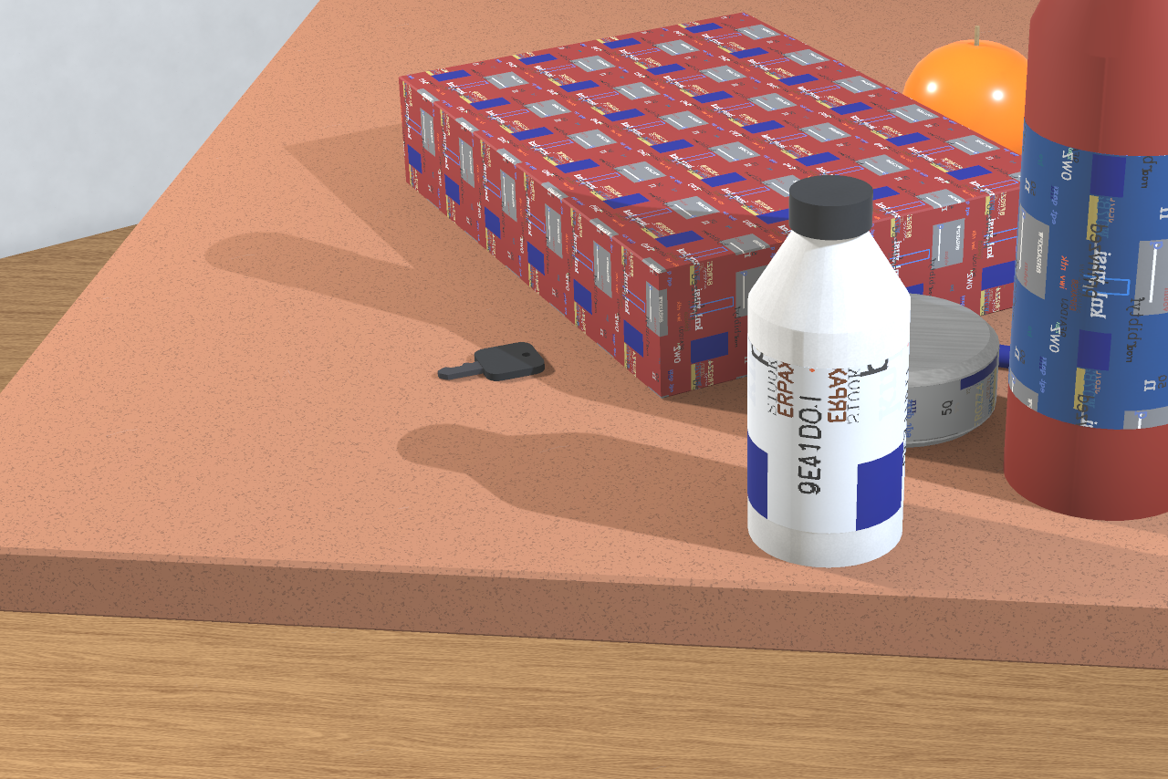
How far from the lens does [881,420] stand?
2.664 feet

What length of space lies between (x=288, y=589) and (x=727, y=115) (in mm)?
372

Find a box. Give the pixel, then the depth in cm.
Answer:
(696,181), 102.2 cm

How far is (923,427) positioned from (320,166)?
44.6 centimetres

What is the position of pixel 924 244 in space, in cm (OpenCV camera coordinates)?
(15.2, -6.5, 99.2)

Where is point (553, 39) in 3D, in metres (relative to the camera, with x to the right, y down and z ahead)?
(-0.019, -0.221, 1.407)

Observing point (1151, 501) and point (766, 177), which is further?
point (766, 177)

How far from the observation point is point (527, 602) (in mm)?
843

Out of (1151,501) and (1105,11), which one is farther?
(1151,501)

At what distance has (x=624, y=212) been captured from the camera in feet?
3.254

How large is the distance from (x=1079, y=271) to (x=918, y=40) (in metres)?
0.592

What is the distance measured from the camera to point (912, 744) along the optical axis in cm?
230.2

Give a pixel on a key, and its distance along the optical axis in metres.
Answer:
(499,363), 0.989 metres

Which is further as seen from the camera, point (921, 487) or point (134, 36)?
point (134, 36)

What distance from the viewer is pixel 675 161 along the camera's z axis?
104.5 centimetres

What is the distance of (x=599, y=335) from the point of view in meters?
1.006

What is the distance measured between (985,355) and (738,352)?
0.112 metres

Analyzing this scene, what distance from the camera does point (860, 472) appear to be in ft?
2.681

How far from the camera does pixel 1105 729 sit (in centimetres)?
231.5
